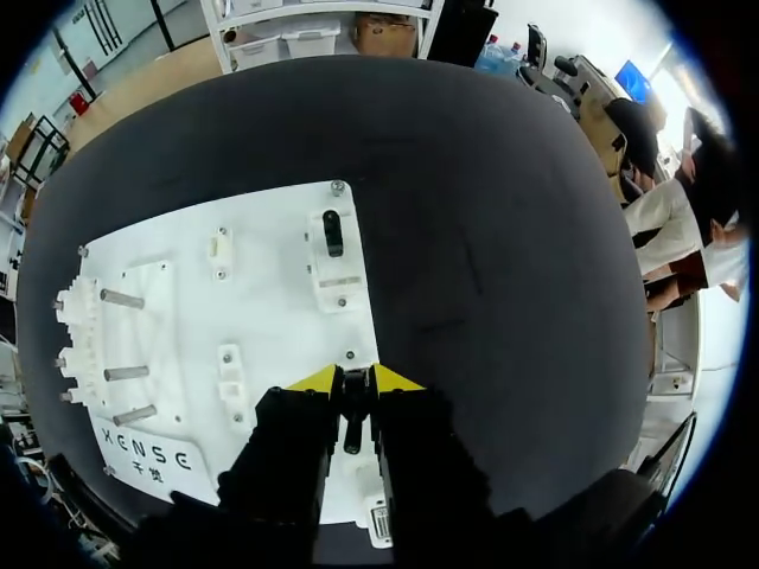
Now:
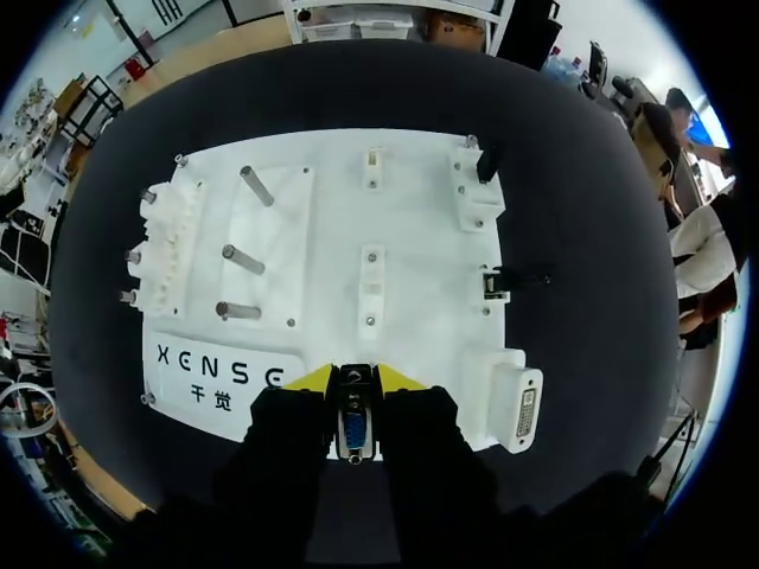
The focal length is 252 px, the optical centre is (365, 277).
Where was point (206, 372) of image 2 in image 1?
[138, 452]
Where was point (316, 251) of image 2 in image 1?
[184, 352]
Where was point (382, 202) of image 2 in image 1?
[235, 291]
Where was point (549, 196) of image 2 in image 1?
[452, 233]
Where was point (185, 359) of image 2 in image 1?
[122, 441]
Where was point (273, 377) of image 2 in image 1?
[181, 459]
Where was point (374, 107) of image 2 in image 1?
[236, 164]
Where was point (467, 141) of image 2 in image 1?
[333, 191]
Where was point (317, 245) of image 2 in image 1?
[184, 346]
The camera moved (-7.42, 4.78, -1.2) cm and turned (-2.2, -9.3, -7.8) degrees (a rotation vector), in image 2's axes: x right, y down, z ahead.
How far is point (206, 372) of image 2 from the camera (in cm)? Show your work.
Match in image 1: (138, 452)
Lens distortion: too large to triangulate
Depth: about 14.9 cm
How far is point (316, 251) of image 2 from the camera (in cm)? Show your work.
Match in image 1: (184, 352)
Lens distortion: too large to triangulate
Depth: about 16.7 cm
